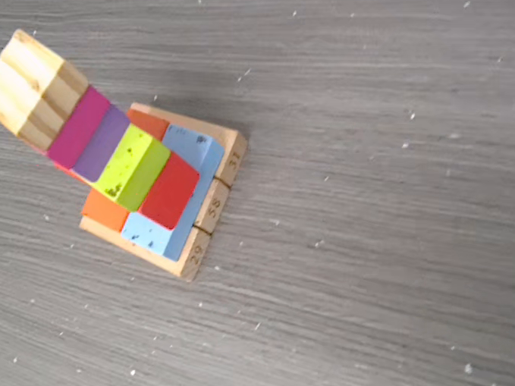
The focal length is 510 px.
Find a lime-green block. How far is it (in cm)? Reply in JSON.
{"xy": [127, 178], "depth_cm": 20.8}
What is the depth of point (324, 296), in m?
0.238
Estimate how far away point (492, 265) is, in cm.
21.3
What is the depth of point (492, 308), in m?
0.210
